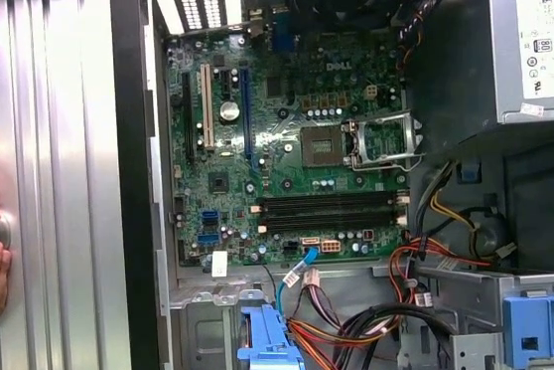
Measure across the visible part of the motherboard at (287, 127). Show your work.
Real span: about 23.1 cm
Endpoints: (284, 36), (292, 261)
Apparent span = sqrt((292 - 284)^2 + (261 - 36)^2) = 225 px
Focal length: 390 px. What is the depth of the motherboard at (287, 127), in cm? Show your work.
Distance = focal length * real span / apparent span = 390 * 23.1 / 225 = 40.0 cm
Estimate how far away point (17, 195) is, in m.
0.436
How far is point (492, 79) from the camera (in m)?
0.268
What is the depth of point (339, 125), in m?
0.407
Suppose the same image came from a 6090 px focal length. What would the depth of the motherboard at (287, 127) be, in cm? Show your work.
Distance = focal length * real span / apparent span = 6090 * 23.1 / 225 = 625.2 cm
